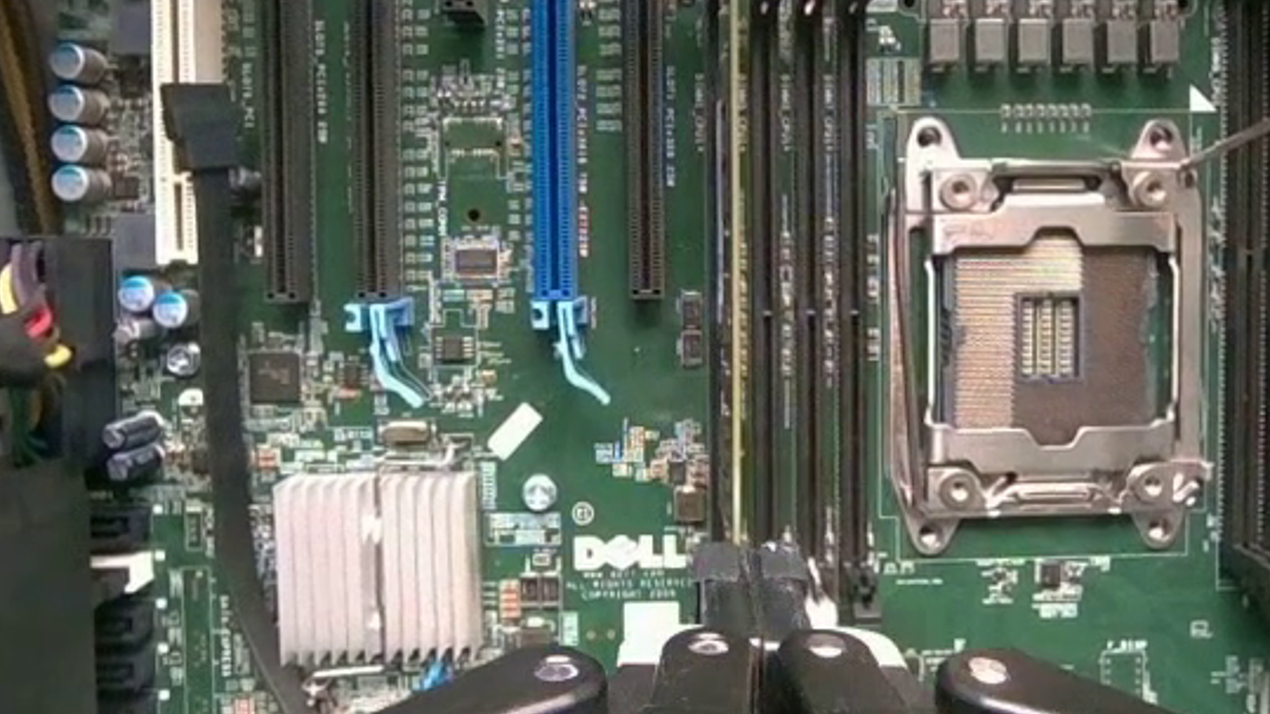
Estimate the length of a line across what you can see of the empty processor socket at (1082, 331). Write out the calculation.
Real size ≈ 7.1 cm
Edges: (912, 335), (1202, 329)
Size in pixels = √((1202 - 912)² + (335 - 329)²) = 290 px
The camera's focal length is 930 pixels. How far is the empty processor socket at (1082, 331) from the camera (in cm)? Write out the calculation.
Depth = focal length × real size / size in pixels = 930 × 7.1 / 290 = 22.8 cm
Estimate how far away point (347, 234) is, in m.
0.216
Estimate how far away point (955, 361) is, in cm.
21.8
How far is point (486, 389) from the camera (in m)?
0.218
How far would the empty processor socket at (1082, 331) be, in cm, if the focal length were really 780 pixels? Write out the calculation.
Depth = focal length × real size / size in pixels = 780 × 7.1 / 290 = 19.1 cm
